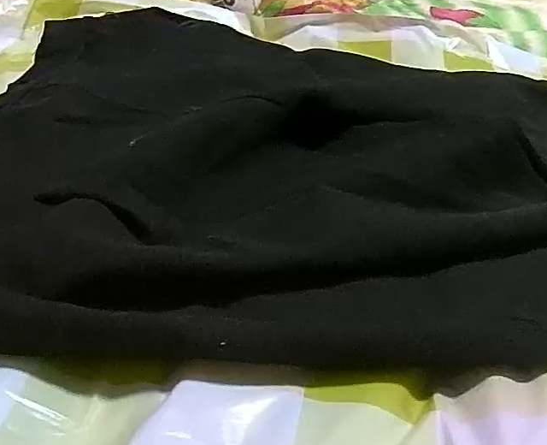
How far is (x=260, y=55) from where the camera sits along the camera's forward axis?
0.483m

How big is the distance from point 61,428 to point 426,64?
495 mm

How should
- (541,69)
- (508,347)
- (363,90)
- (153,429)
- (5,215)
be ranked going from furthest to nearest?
1. (541,69)
2. (363,90)
3. (5,215)
4. (508,347)
5. (153,429)

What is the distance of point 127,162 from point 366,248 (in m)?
0.130

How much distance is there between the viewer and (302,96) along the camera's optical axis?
376 millimetres

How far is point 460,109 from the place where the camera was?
0.392 metres

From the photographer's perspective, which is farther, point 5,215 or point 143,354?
point 5,215

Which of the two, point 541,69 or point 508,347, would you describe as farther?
point 541,69

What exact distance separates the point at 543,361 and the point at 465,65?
1.376 feet

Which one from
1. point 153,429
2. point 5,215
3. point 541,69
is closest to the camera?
point 153,429

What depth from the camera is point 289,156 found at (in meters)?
0.359

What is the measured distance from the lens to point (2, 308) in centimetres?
23.1

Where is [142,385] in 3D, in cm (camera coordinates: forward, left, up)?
(22.6, 4.8, -5.9)

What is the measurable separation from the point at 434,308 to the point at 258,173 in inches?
4.96

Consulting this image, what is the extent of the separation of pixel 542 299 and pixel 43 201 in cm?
24.6

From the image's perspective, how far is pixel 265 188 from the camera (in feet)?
1.091

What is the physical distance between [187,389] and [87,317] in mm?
47

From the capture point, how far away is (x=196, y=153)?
1.115 ft

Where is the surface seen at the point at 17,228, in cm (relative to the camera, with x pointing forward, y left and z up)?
(27.9, 11.8, 0.1)

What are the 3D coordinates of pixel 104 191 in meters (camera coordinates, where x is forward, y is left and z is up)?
(0.306, 0.082, 0.017)

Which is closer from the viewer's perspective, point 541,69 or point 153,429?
point 153,429

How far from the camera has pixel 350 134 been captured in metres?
0.378

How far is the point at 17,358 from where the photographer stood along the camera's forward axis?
0.757 feet
